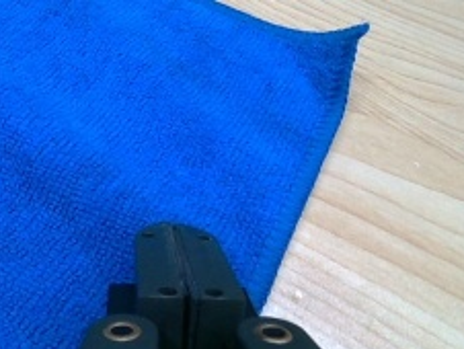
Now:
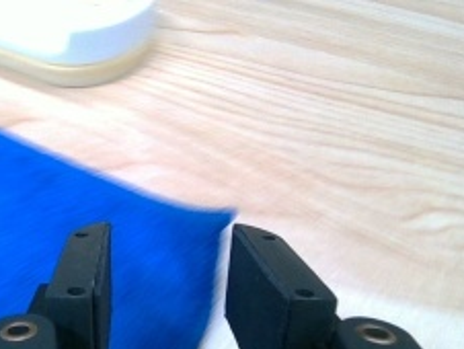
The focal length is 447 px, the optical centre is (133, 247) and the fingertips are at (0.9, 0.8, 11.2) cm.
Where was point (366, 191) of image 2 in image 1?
[434, 104]
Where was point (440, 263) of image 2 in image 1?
out of view
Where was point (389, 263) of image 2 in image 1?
[450, 168]
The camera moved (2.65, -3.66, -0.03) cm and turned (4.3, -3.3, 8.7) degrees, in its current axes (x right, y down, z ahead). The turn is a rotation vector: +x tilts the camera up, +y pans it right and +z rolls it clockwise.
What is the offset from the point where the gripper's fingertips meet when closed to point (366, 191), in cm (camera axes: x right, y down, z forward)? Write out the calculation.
Match in image 1: (434, 104)
Lens distortion: small
Corrected for the turn = (434, 104) rotated by (-4.3, 3.3, -8.7) degrees = (441, 89)
Disparity in y = 89 - 191 = -102 px
Pixels from centre = 89 - 247 = -158 px
Depth = (focal length × move down - pixels from centre × move ahead) / disparity = (447 × (-3.66) - (-158) × (-0.03)) / (-102) = (-1636.02 - 4.74) / (-102) = -1640.76 / (-102) = 16.1 cm
Right of the camera = (x - centre x) × depth / focal length = (366 - 133) × 16.1 / 447 = 8.4 cm
Down from the camera = (y - centre y) × depth / focal length = (191 - 247) × 16.1 / 447 = -2.0 cm
From the fingertips = (right, down, depth) - fingertips = (8.4, -2.0, 16.1) - (0.9, 0.8, 11.2) = (7.5, -2.8, 4.9) cm
Between the fingers? no
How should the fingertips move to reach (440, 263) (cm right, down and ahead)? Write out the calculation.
Match in image 1: out of view, so can't triangulate
Depth ≈ 14.0 cm
Right of the camera = (x - centre x) × depth / focal length = (440 - 133) × 14.0 / 447 = 9.6 cm
Down from the camera = (y - centre y) × depth / focal length = (263 - 247) × 14.0 / 447 = 0.5 cm
From the fingertips = (right, down, depth) - fingertips = (9.6, 0.5, 14.0) - (0.9, 0.8, 11.2) = (8.7, -0.3, 2.8) cm
Between the fingers? no
